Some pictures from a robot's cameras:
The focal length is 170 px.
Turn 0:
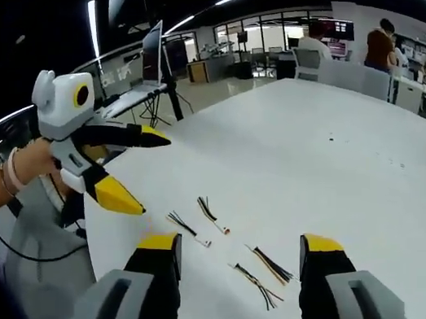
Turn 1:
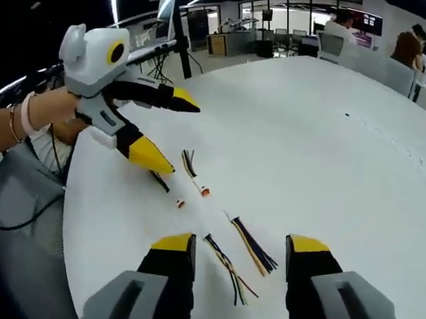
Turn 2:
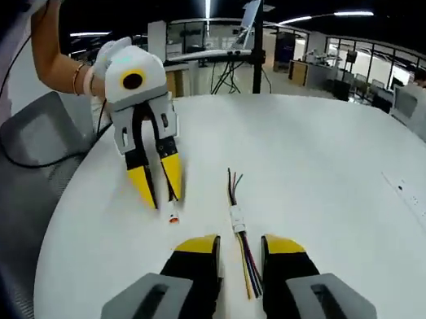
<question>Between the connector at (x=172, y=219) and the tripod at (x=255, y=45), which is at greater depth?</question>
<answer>The tripod.</answer>
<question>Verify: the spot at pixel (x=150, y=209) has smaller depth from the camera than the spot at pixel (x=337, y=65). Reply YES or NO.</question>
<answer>YES.</answer>
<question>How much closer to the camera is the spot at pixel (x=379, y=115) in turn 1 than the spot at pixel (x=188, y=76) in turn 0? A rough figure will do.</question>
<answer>5.14 m.</answer>
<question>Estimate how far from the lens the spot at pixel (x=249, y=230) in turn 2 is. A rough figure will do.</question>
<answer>0.16 m.</answer>
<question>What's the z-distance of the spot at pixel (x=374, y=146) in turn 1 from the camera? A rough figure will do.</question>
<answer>0.20 m.</answer>
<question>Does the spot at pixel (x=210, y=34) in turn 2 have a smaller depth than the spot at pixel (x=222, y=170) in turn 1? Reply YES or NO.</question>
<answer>NO.</answer>
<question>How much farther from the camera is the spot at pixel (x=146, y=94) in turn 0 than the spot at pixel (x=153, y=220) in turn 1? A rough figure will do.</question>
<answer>0.34 m.</answer>
